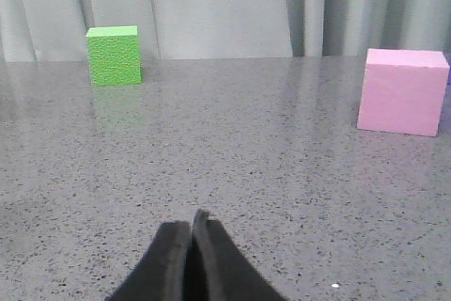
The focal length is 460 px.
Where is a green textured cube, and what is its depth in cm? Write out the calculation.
Pixel: (115, 57)
Edges: (89, 57), (139, 53)
Span in the image = √((139 − 89)² + (57 − 53)²) = 50 px
Physical span ≈ 6.0 cm
Depth = focal length × physical span / span in the image = 460 × 6.0 / 50 = 55.2 cm
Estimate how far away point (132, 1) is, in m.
0.655
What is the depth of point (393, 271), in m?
0.237
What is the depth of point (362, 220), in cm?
28.0
